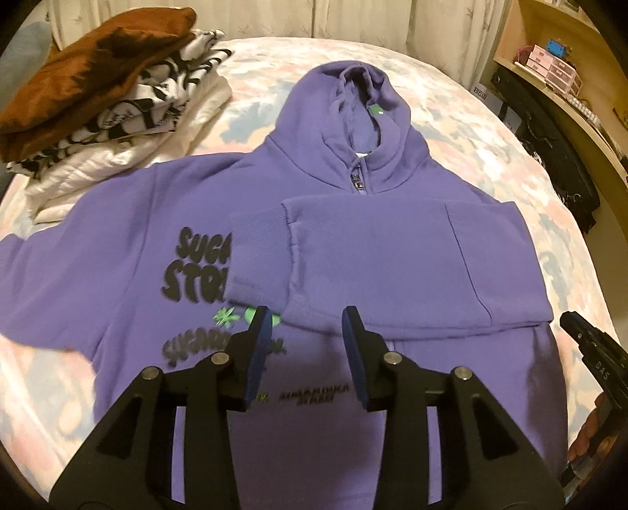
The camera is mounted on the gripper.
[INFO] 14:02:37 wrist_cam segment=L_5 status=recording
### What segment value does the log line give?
L_5

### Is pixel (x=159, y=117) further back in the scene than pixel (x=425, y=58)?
No

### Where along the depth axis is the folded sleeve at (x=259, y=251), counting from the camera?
19.9 centimetres

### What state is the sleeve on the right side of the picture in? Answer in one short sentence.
It is folded inward across the chest of the garment.

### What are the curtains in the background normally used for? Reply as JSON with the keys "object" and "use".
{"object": "curtains", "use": "covering a window to block light and give privacy"}

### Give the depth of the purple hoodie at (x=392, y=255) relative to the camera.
21.6 centimetres

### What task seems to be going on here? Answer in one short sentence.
A piece of clothing is being folded on a bed.

